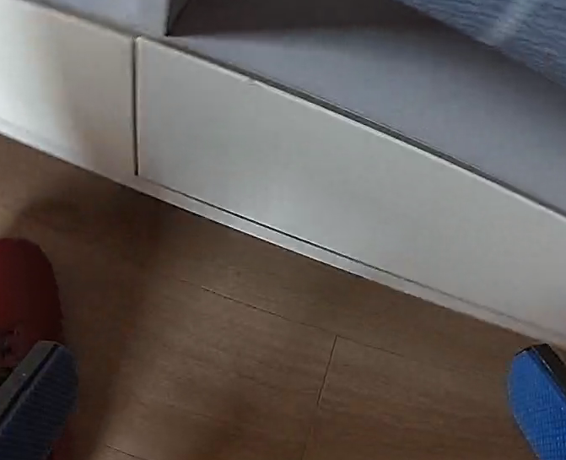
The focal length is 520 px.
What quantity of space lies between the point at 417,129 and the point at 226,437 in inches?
11.99

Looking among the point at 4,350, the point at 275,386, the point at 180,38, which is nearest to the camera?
the point at 180,38

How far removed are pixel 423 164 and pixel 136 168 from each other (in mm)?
190

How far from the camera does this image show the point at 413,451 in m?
0.44

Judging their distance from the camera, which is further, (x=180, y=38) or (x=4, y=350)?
(x=4, y=350)

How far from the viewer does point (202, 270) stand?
1.458 ft

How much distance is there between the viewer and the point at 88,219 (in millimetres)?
431

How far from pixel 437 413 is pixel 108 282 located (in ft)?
1.05

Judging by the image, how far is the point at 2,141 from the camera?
16.89 inches

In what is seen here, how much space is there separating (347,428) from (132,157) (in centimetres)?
29.2

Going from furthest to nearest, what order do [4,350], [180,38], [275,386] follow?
[275,386] → [4,350] → [180,38]

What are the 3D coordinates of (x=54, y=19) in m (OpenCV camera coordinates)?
(-0.107, -0.095, 0.209)

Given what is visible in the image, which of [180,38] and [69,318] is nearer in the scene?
[180,38]

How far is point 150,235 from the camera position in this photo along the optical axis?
442 mm

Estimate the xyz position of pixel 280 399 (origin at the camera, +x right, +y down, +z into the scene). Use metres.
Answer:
(-0.002, 0.145, 0.427)

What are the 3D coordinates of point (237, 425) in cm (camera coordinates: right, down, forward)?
(-3.8, 16.5, 41.2)

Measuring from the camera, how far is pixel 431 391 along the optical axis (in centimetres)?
45.9

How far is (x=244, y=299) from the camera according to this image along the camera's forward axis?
44.6cm

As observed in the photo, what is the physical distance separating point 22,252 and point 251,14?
275 mm

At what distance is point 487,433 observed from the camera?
1.504 ft

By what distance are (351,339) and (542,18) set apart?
379 mm

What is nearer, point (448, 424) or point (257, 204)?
point (257, 204)

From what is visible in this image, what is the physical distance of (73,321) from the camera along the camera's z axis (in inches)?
15.98
